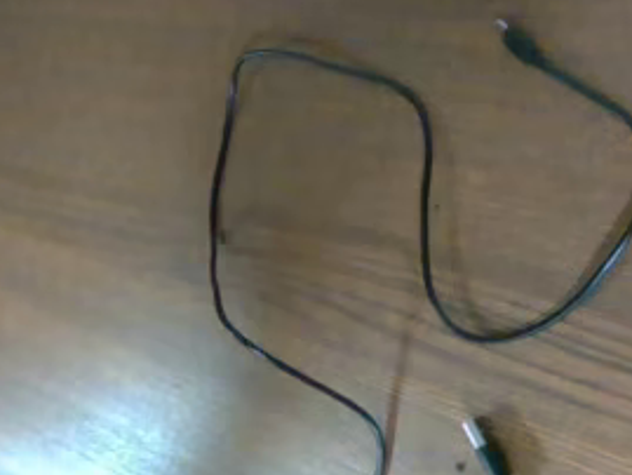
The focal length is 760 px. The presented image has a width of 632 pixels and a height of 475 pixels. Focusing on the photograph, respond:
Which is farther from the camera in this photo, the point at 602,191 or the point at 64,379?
the point at 64,379

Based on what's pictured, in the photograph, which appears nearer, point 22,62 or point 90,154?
point 90,154

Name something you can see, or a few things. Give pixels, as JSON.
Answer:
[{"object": "cable", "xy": [426, 238]}]

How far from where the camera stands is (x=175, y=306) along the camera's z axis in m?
0.443

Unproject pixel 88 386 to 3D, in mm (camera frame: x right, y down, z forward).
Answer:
(-147, 97, 485)

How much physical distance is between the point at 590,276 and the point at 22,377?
0.393 m

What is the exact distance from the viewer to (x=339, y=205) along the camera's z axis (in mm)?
381

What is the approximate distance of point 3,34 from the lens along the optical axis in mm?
554

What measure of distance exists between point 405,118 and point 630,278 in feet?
0.408

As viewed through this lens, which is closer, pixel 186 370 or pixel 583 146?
pixel 583 146

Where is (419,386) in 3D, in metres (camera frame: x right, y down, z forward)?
(0.048, 0.069, 0.351)

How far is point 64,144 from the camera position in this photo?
1.670ft

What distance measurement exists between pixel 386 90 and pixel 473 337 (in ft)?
0.406

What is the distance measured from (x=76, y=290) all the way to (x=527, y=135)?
308 millimetres

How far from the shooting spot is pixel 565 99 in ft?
1.048

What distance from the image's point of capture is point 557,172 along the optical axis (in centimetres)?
32.0

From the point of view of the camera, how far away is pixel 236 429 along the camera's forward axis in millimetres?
413

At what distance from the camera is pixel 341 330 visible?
1.234ft
